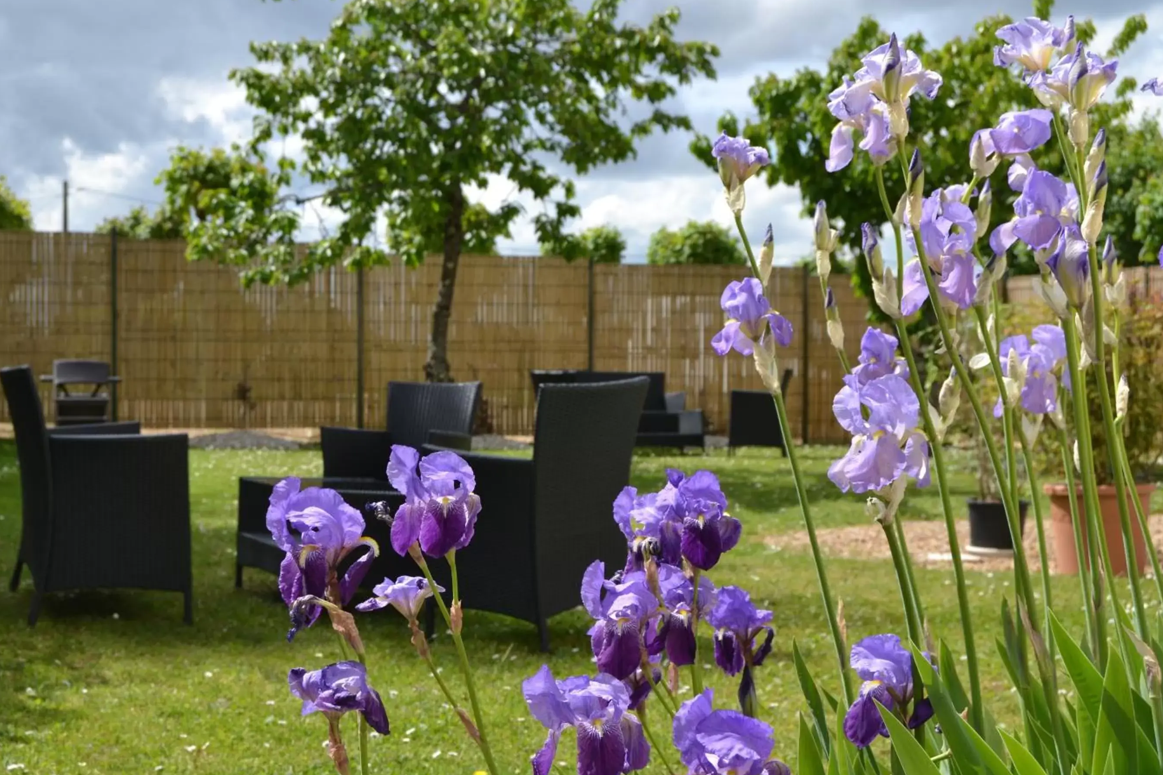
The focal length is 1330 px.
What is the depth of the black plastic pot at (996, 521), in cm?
611.3
